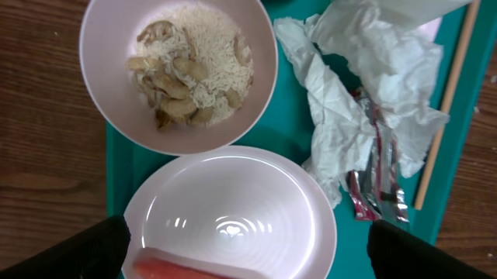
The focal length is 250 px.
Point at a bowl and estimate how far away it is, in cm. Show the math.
Position in the image: (116, 19)
Opposite edges: (84, 77), (276, 77)
Size in pixels = 276 - 84 = 192 px
Real size ≈ 11.7 cm
Depth = focal length × real size / size in pixels = 250 × 11.7 / 192 = 15.2 cm
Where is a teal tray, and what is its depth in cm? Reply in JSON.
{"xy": [280, 135], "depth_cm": 21.9}
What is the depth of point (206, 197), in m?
0.22
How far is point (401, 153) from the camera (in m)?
0.17
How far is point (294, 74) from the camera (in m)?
0.21
